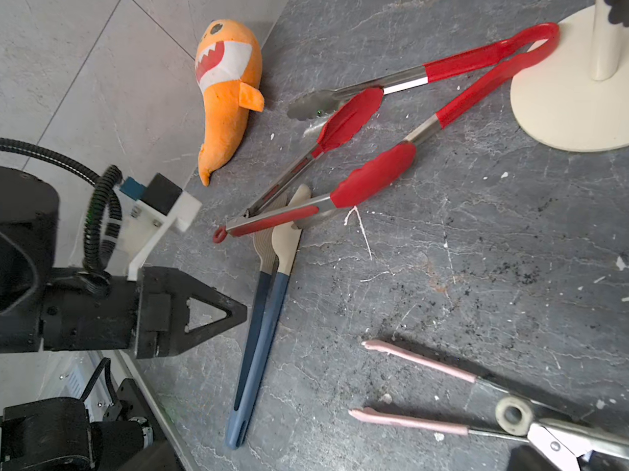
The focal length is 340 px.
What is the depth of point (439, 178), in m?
0.34
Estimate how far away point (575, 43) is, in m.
0.31
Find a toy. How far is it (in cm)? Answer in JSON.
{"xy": [227, 55], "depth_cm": 48.6}
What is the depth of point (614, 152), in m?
0.27
